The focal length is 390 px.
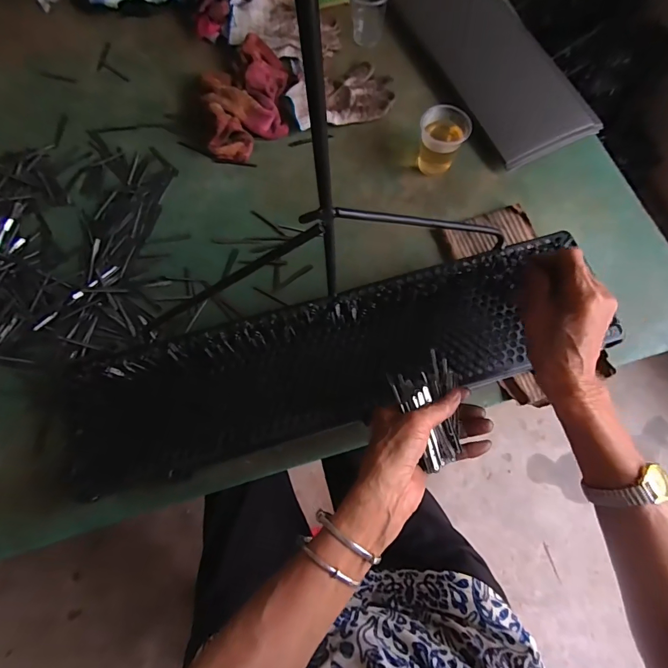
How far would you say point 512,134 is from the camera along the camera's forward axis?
59.0 cm

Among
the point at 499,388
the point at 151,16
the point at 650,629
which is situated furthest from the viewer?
the point at 151,16

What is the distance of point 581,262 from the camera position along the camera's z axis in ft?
1.106

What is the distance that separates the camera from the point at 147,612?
36.35 inches

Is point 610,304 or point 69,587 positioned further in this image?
point 69,587

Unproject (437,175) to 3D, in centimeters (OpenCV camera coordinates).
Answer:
(15.8, -24.0, 59.5)

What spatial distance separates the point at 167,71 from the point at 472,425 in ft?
2.370

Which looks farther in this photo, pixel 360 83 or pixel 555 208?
pixel 360 83

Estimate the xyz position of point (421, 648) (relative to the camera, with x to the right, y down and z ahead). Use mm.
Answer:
(80, 288, 359)

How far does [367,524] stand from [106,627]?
3.242 feet

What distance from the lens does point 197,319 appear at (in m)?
0.519

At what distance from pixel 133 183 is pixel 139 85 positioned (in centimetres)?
19.9

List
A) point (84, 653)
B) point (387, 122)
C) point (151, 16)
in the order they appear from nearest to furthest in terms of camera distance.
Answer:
point (387, 122) → point (151, 16) → point (84, 653)

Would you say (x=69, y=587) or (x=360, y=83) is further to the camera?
(x=69, y=587)

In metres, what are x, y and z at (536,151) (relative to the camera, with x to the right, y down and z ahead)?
(0.297, -0.268, 0.576)

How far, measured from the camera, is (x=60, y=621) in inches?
36.65

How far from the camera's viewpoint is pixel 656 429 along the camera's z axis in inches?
41.72

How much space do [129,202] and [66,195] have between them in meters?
0.096

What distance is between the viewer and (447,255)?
54.6 centimetres

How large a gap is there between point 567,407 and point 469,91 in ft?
1.715

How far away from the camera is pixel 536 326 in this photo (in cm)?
36.3

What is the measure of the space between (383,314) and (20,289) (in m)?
0.473

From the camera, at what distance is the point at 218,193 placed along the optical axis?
577 mm
